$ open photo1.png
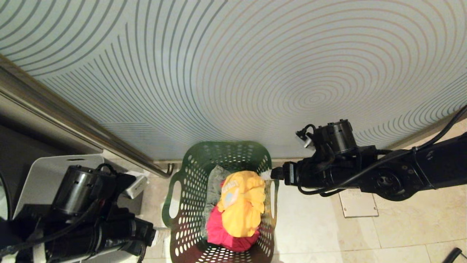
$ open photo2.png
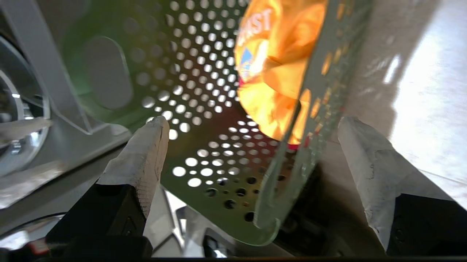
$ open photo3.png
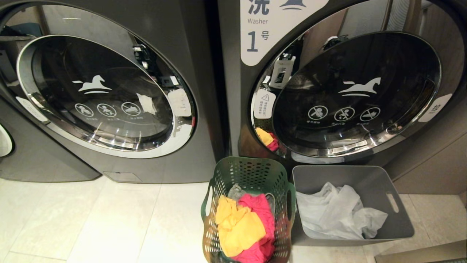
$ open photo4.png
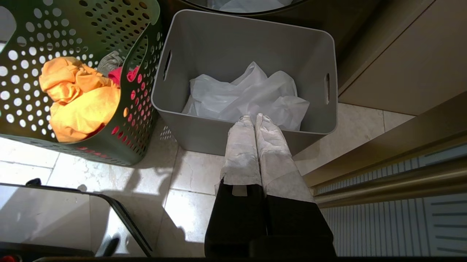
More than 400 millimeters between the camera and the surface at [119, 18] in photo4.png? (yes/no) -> Yes.
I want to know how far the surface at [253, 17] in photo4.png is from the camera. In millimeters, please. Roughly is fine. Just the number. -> 529
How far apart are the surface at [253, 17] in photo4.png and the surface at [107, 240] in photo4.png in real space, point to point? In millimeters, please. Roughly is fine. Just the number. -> 550
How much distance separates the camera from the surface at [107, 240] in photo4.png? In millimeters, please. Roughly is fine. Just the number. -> 431
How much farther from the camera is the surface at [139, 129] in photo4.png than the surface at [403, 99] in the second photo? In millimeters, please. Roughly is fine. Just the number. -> 159
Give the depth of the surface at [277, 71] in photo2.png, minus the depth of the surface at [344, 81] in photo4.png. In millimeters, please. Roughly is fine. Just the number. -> -452
